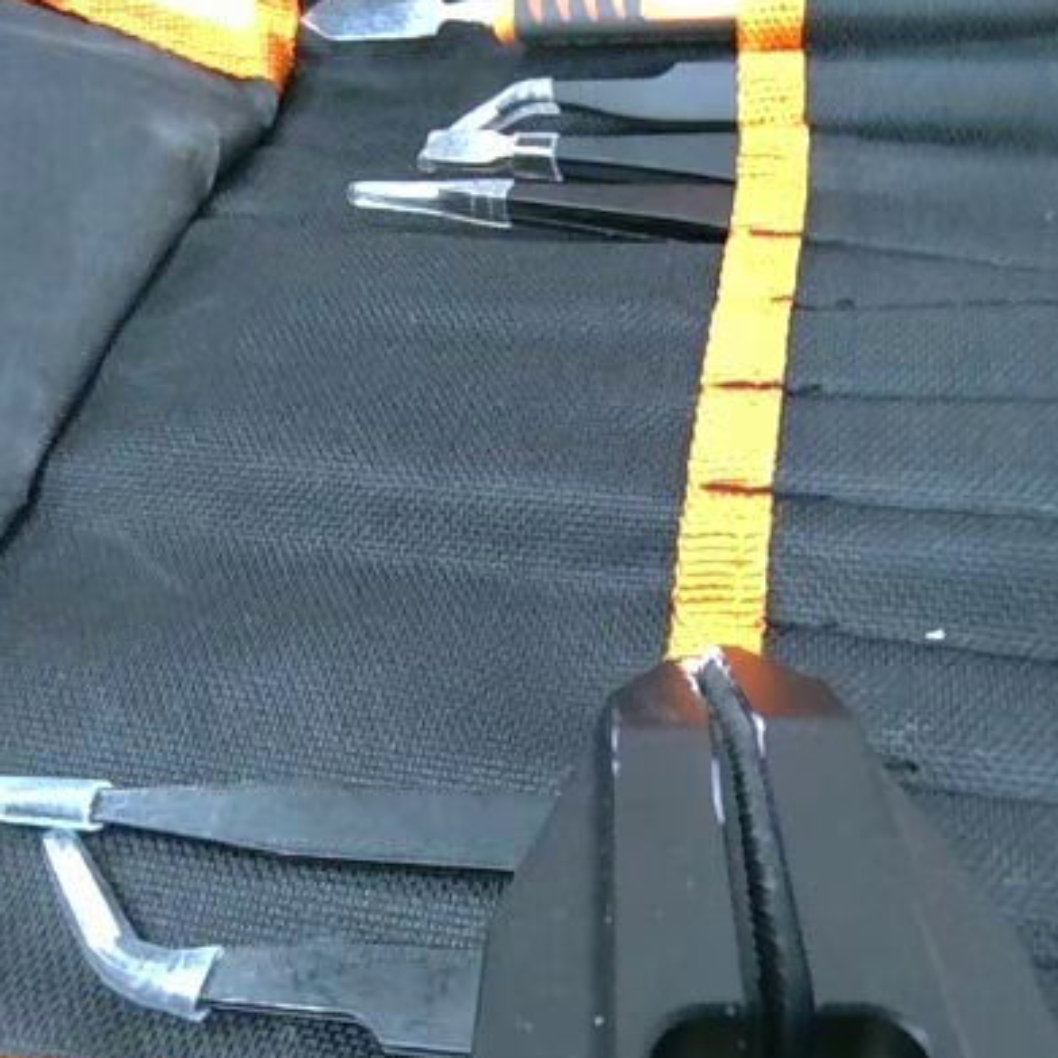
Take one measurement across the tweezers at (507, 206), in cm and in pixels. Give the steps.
Actual size ≈ 5.6 cm
Opposite edges: (352, 203), (728, 212)
Size in pixels = √((728 − 352)² + (212 − 203)²) = 376 px
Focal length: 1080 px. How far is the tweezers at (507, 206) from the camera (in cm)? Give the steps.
Depth = focal length × actual size / size in pixels = 1080 × 5.6 / 376 = 16.1 cm
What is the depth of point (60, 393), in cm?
13.7
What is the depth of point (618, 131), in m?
0.165
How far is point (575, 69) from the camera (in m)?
0.169
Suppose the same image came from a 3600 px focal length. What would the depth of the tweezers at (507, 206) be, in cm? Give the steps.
Depth = focal length × actual size / size in pixels = 3600 × 5.6 / 376 = 53.6 cm
